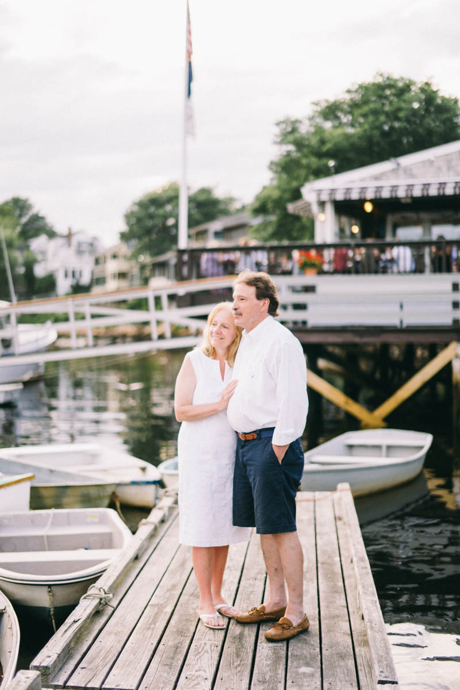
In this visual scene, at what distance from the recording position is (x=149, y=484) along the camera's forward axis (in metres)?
9.73

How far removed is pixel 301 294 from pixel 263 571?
31.4ft

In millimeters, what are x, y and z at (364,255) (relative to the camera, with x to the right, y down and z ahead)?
(2724, -1818, 14945)

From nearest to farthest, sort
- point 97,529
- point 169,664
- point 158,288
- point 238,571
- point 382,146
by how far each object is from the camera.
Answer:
point 169,664 → point 238,571 → point 97,529 → point 158,288 → point 382,146

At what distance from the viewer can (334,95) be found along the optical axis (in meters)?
41.3

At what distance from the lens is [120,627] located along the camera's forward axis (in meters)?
4.27

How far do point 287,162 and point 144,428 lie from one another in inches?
946

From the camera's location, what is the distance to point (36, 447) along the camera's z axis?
11.7 m

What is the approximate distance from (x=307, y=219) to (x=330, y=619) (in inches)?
1316

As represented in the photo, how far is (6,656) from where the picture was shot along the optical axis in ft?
16.5

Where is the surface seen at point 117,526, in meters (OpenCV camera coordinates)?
(-1.11, 1.79, 7.31)

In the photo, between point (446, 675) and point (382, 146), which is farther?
point (382, 146)

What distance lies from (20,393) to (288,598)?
22824 millimetres

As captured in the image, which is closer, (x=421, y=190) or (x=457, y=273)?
(x=457, y=273)

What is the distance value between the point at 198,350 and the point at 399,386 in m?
17.2

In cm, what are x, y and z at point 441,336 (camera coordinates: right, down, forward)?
(409, -16, 1430)

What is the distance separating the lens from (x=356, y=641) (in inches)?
159

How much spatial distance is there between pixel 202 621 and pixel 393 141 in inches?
1474

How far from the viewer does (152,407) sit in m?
21.1

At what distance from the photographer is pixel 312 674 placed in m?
3.67

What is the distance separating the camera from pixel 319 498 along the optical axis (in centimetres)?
746

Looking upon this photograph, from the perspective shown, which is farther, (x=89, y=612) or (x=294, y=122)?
(x=294, y=122)

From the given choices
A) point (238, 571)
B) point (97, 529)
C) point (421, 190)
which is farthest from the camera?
point (421, 190)
